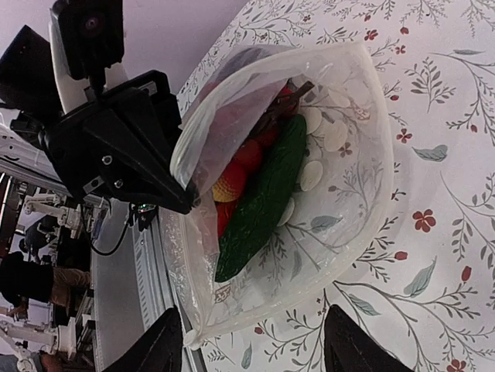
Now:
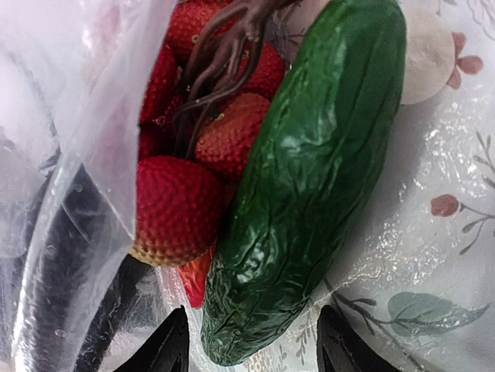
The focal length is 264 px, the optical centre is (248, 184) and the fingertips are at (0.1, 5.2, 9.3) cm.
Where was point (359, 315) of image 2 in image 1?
[298, 230]
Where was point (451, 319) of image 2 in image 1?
[333, 222]
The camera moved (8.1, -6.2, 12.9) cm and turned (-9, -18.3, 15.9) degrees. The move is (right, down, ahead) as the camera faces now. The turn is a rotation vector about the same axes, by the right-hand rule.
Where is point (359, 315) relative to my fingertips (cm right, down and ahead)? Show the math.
Same point in image 1: (298, 230)
Lens distortion: too large to triangulate
Estimated depth ≈ 7.8 cm
Right of the camera ≈ 3.8 cm
Down from the camera ≈ 4.5 cm
Offset = (right, down, depth) - fingertips = (3.8, 4.5, 7.8) - (0.1, 5.2, 9.3) = (3.7, -0.7, -1.5) cm
Between the fingers? maybe
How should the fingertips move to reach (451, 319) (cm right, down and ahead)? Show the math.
Same point in image 1: (333, 222)
Lens distortion: too large to triangulate
Estimated depth ≈ 4.7 cm
Right of the camera ≈ 5.2 cm
Down from the camera ≈ 3.4 cm
Offset = (right, down, depth) - fingertips = (5.2, 3.4, 4.7) - (0.1, 5.2, 9.3) = (5.1, -1.8, -4.6) cm
Between the fingers? no
